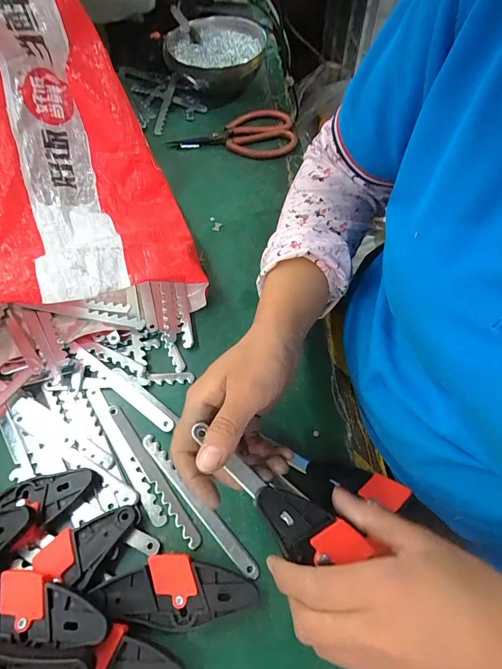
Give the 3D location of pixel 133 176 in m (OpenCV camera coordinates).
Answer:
(-0.143, -0.192, 0.447)

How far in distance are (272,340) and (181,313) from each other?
0.165m

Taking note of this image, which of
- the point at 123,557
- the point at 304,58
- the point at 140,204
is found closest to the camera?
the point at 123,557

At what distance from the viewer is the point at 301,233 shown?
327mm

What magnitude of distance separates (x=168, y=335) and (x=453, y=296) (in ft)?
0.901

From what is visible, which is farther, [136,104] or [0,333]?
[136,104]

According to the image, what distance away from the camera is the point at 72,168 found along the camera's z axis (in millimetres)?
417

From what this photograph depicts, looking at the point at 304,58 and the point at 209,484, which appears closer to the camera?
the point at 209,484

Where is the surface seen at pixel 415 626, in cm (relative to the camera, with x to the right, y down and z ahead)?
(8.6, 15.3, 19.2)

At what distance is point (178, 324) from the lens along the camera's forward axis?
0.404 m

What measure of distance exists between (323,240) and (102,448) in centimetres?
27.7

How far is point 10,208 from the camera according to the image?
0.379 meters

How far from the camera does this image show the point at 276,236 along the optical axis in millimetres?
346

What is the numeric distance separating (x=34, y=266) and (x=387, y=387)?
32.7cm

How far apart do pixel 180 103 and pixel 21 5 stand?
287mm

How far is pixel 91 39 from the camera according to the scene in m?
0.367

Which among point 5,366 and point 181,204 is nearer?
point 5,366

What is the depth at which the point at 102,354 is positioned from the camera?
384mm

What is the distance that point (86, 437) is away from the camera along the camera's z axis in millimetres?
346

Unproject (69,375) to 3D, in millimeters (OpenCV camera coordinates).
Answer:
(-185, 41, 373)

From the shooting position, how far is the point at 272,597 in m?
0.283

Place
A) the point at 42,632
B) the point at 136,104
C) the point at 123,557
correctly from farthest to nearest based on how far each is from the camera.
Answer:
the point at 136,104, the point at 123,557, the point at 42,632

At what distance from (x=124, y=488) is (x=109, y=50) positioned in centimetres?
61.9
